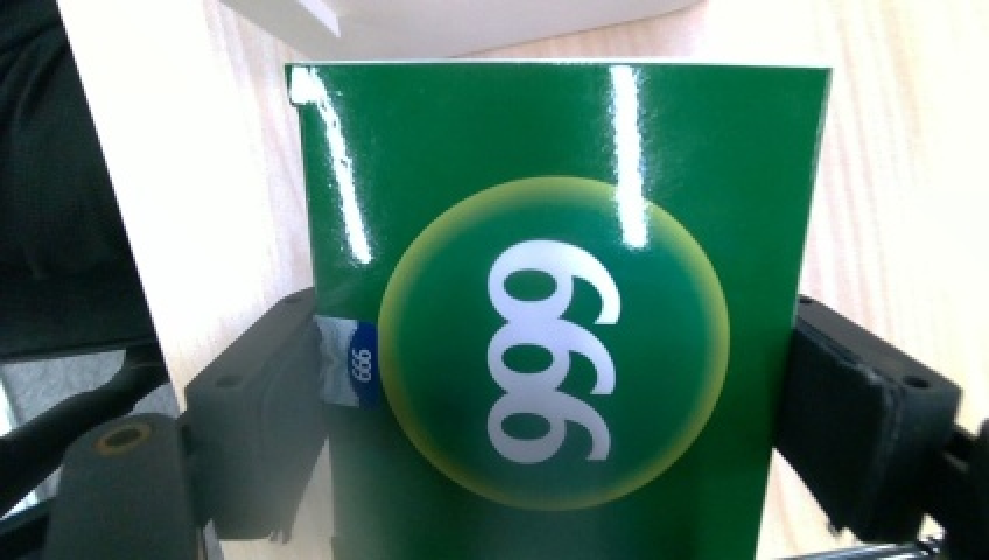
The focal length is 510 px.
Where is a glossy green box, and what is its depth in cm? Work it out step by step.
Position in the image: (560, 204)
Opposite edges: (319, 308), (792, 311)
Apparent span = √((792 - 319)² + (311 - 308)²) = 473 px
Actual span ≈ 7.2 cm
Distance = focal length × actual span / apparent span = 510 × 7.2 / 473 = 7.8 cm
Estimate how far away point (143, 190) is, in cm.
20.8
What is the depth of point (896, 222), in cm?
19.3
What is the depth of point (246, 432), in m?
0.064
